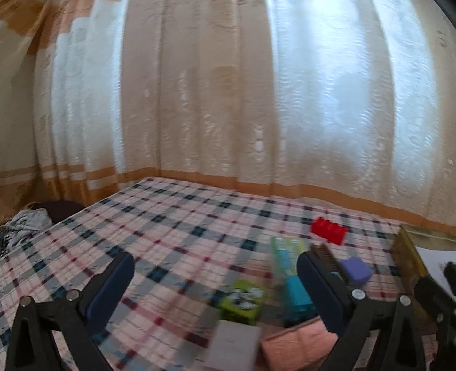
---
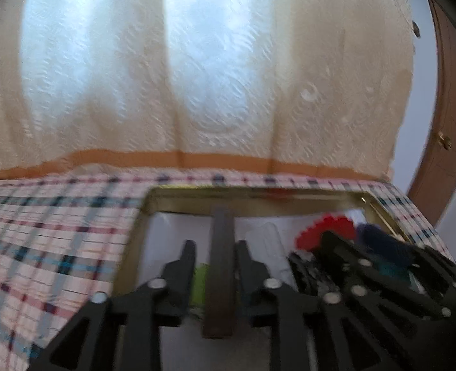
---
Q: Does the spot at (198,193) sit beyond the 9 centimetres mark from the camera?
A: Yep.
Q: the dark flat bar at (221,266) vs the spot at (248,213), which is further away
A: The spot at (248,213).
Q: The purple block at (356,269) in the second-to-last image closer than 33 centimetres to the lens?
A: Yep.
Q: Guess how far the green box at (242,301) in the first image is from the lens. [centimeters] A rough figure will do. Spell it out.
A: Fifteen centimetres.
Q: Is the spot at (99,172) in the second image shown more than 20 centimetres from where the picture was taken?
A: Yep.
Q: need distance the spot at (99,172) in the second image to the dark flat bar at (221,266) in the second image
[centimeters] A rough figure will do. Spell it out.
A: Thirty centimetres.
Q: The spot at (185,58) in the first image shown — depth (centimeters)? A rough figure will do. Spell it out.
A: Thirty-nine centimetres.
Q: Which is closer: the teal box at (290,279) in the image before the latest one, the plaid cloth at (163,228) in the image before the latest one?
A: The teal box.
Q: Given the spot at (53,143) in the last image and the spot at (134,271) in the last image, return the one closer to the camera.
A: The spot at (134,271) in the last image.
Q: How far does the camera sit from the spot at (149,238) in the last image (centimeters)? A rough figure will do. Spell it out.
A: Seventeen centimetres.
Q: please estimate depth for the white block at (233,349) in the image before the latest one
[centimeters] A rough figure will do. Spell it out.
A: Eleven centimetres.
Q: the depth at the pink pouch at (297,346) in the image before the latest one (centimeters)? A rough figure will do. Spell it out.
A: Eleven centimetres.
